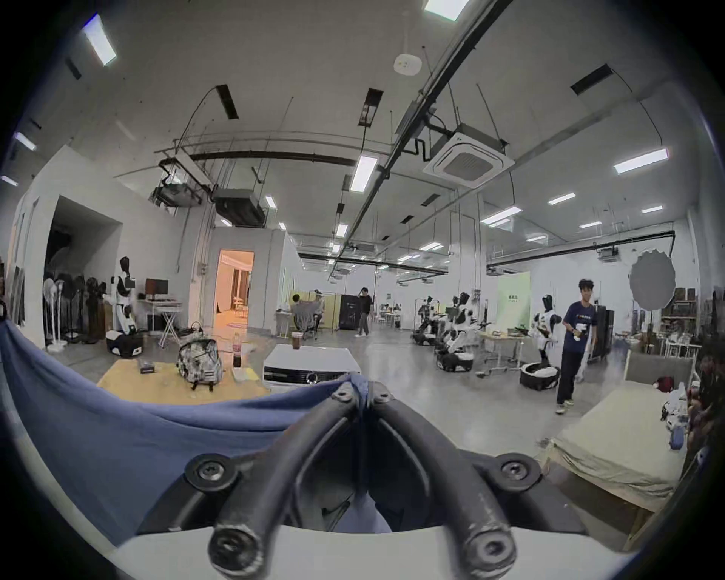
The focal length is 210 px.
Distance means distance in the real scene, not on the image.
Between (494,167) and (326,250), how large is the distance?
7.261 metres

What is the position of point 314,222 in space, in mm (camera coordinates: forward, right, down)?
(8855, -2064, -2913)

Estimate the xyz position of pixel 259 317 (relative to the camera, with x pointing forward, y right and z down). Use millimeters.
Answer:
(5656, -2934, 790)

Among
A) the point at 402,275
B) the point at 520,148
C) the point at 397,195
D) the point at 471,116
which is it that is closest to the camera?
the point at 471,116

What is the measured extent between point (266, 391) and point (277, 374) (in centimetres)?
13.0

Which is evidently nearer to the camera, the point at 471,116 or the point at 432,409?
the point at 432,409

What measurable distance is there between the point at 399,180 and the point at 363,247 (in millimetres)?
3030

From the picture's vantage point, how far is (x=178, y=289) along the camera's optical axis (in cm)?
434.5

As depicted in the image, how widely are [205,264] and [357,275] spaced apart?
5.354 meters

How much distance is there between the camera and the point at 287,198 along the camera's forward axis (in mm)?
7486

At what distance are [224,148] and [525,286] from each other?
8.003 metres

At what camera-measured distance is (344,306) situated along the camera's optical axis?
26.276ft

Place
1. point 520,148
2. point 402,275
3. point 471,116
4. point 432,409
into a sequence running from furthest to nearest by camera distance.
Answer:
point 402,275
point 520,148
point 471,116
point 432,409

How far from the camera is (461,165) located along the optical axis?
2.562 m

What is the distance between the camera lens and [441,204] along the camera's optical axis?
24.146ft

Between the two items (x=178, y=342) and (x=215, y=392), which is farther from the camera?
(x=178, y=342)

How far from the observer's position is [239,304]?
629.4cm

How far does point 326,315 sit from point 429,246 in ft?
15.110

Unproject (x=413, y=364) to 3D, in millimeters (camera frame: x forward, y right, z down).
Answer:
(4376, 1103, 1616)

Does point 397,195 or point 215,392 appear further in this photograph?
point 397,195

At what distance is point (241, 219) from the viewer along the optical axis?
198.08 inches

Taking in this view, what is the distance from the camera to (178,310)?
4026mm

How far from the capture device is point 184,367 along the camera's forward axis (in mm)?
859
